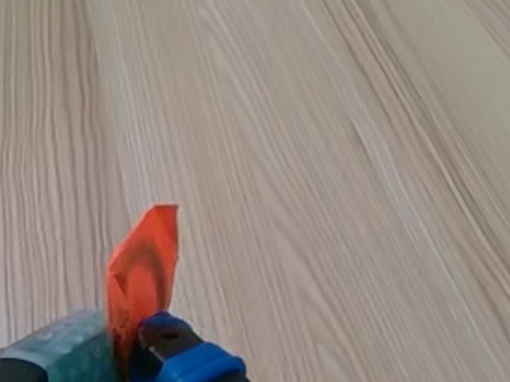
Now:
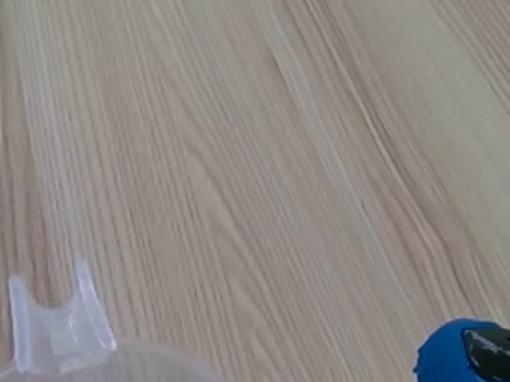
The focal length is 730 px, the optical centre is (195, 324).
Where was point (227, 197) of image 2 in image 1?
[314, 269]
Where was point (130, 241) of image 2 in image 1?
[224, 317]
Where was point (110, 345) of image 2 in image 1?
out of view
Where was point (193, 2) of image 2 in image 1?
[276, 84]
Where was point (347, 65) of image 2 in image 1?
[428, 131]
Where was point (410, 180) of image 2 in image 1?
[496, 241]
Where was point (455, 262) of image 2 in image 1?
out of view
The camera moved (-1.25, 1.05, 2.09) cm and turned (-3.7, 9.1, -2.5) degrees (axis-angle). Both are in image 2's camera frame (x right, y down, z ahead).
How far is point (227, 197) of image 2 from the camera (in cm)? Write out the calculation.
In image 1: (314, 269)
Lens distortion: small
Without the rotation = (314, 269) rotated by (3.7, -9.1, 2.5) degrees = (201, 225)
Shift in y = 225 - 197 = 28 px
Pixels from centre = 225 - 324 = -99 px
Depth = (focal length * move down - pixels from centre * move ahead) / shift = (730 * 1.05 - (-99) * 2.09) / 28 = (766.5 - (-206.91)) / 28 = 973.41 / 28 = 34.8 cm
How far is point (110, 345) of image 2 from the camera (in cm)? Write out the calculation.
In image 1: out of view, so can't triangulate
Depth by eye ≈ 30.3 cm
